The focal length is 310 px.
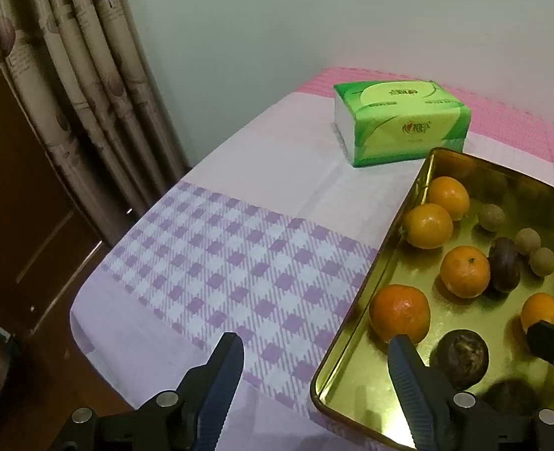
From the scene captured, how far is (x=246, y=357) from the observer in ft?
0.649

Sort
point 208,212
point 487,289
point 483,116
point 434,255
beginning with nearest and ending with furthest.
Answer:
point 487,289
point 434,255
point 208,212
point 483,116

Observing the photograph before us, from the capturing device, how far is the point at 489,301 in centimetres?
18.5

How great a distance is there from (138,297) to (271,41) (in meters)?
0.580

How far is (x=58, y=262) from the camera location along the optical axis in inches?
38.05

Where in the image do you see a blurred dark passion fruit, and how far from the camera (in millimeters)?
[512, 397], 134 millimeters

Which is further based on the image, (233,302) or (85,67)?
(85,67)

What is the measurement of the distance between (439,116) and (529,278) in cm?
18.0

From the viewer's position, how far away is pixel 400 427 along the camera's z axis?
14.6cm

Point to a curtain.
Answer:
(79, 70)

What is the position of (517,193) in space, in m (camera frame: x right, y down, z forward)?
(0.215, -0.036, 0.214)

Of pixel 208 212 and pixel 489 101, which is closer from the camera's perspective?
pixel 208 212

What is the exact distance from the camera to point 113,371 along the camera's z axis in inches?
8.45

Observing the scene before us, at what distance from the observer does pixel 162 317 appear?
234 mm

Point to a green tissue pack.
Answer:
(400, 120)

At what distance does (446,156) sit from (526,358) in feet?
0.604

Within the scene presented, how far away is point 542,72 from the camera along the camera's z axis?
29.9 cm

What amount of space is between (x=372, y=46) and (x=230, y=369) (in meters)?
0.565

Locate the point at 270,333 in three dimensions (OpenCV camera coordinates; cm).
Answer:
(-0.6, 7.6, 20.7)

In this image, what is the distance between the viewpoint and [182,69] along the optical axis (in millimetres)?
799
